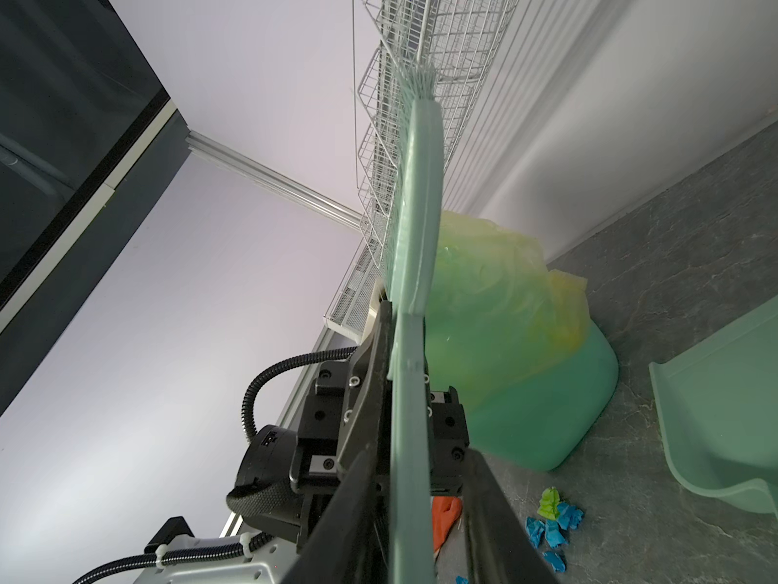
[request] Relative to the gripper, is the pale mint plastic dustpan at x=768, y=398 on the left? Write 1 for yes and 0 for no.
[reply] 0
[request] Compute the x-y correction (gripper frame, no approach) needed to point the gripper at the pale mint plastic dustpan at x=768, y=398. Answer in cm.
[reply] 23.4 centimeters right, 7.5 centimeters down
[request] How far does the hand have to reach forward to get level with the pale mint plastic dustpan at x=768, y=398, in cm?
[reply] roughly 9.7 centimeters
